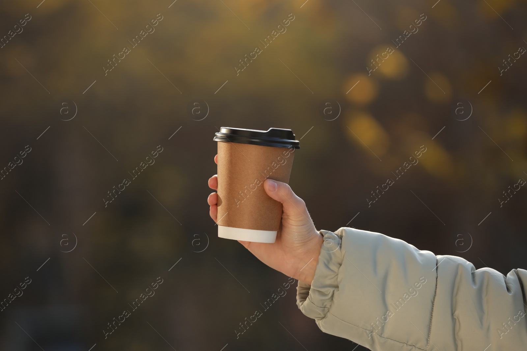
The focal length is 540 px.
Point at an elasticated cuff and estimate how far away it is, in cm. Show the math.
Location: (322, 279)
Opposite edges: (309, 316), (336, 234)
Size in pixels = √((336 - 309)² + (316 - 234)²) = 86 px
Physical size ≈ 9.2 cm
Distance = focal length × physical size / size in pixels = 540 × 9.2 / 86 = 57.8 cm
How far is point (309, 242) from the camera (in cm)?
60.7
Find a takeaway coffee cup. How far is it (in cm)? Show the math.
Location: (250, 179)
Opposite edges: (242, 239), (258, 131)
Size in pixels = √((258 - 242)² + (239 - 131)²) = 109 px
Physical size ≈ 11.6 cm
Distance = focal length × physical size / size in pixels = 540 × 11.6 / 109 = 57.5 cm
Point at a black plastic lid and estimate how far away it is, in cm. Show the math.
Location: (259, 137)
Opposite edges: (214, 134), (299, 141)
Size in pixels = √((299 - 214)² + (141 - 134)²) = 85 px
Physical size ≈ 8.6 cm
Distance = focal length × physical size / size in pixels = 540 × 8.6 / 85 = 54.6 cm
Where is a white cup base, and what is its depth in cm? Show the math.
Location: (246, 235)
Opposite edges: (217, 231), (275, 237)
Size in pixels = √((275 - 217)² + (237 - 231)²) = 58 px
Physical size ≈ 6.2 cm
Distance = focal length × physical size / size in pixels = 540 × 6.2 / 58 = 57.7 cm
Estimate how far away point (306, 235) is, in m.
0.60
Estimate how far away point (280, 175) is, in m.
0.57
